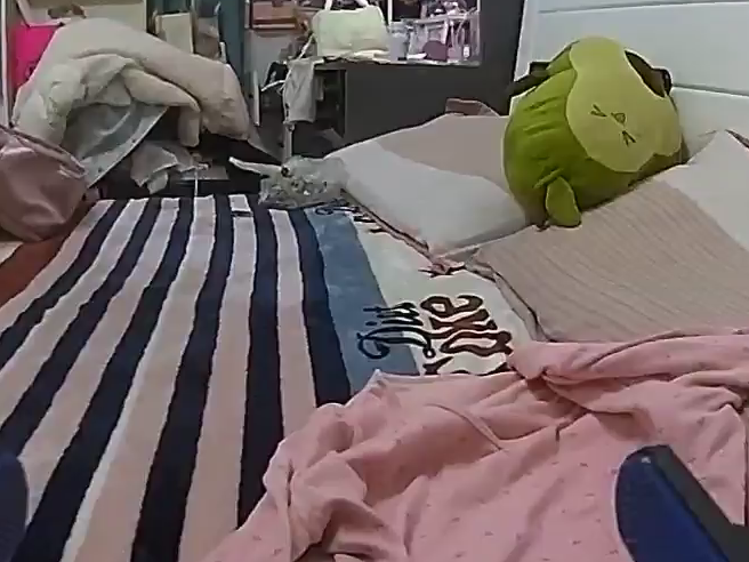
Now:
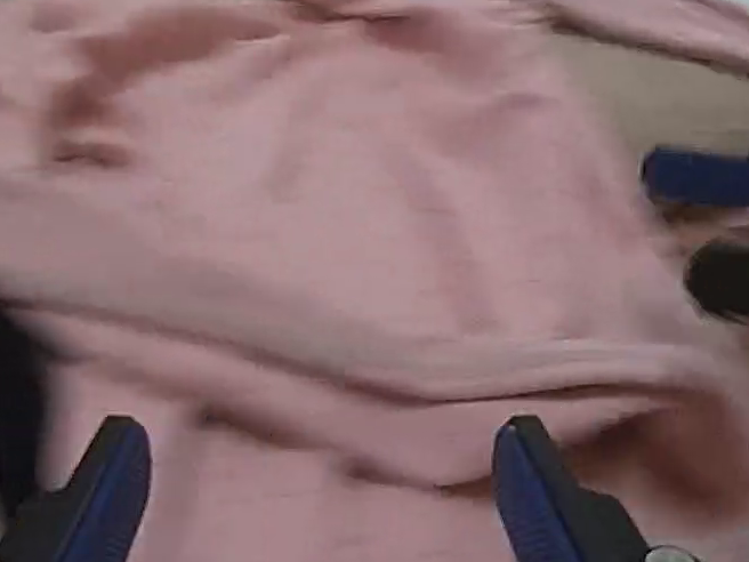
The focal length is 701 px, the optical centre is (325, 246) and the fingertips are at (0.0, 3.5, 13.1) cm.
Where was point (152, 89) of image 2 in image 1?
[418, 493]
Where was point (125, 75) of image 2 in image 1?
[395, 484]
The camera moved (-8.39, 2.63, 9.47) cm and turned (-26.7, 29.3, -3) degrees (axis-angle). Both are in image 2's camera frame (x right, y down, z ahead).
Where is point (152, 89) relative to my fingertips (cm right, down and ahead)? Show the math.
Match in image 1: (418, 493)
Lens distortion: too large to triangulate
Depth ≈ 33.3 cm
Right of the camera ≈ -8.6 cm
Down from the camera ≈ -7.8 cm
Offset = (right, down, depth) - fingertips = (-8.6, -7.8, 33.3) - (0.0, 3.5, 13.1) = (-8.6, -11.3, 20.2) cm
Between the fingers? no
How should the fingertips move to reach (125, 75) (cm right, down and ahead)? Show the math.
Match in image 1: (395, 484)
Lens distortion: too large to triangulate
Depth ≈ 32.9 cm
Right of the camera ≈ -9.9 cm
Down from the camera ≈ -8.4 cm
Offset = (right, down, depth) - fingertips = (-9.9, -8.4, 32.9) - (0.0, 3.5, 13.1) = (-9.9, -11.9, 19.8) cm
Between the fingers? no
